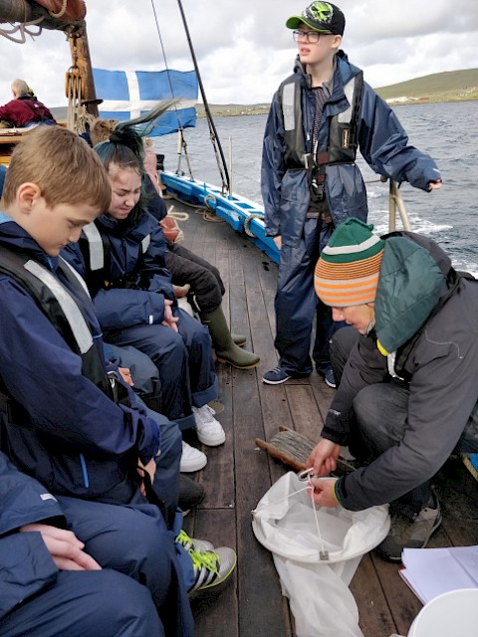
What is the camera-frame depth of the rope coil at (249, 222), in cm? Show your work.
Edges: (259, 213), (247, 235)
Physical size across the view ≈ 28.7 cm
Size in the image = √((259 - 247)² + (235 - 213)²) = 25 px
Focal length ≈ 500 px
Depth = focal length × physical size / size in the image = 500 × 28.7 / 25 = 574.0 cm
